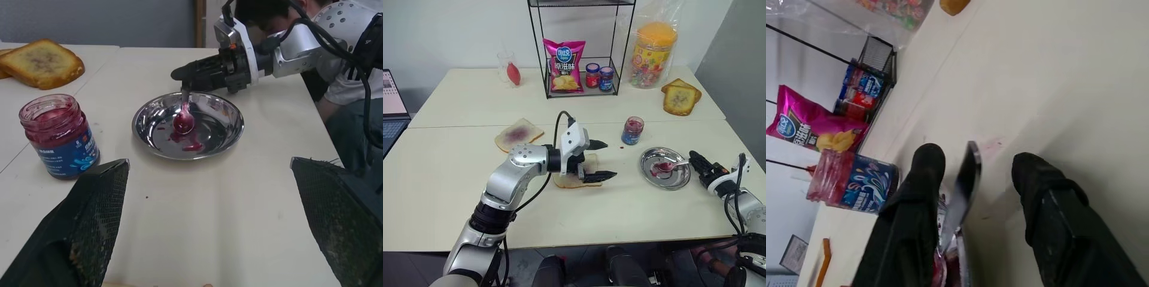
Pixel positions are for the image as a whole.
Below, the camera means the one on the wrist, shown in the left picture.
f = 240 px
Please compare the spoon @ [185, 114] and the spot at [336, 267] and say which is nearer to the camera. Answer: The spot at [336, 267]
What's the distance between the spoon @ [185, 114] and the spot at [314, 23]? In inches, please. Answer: 7.7 in
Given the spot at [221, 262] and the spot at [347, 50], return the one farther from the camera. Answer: The spot at [347, 50]
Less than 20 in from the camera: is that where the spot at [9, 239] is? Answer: Yep
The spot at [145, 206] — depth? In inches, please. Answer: 9.3 in
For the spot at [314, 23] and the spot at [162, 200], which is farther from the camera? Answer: The spot at [314, 23]
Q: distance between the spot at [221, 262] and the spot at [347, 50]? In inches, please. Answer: 11.0 in
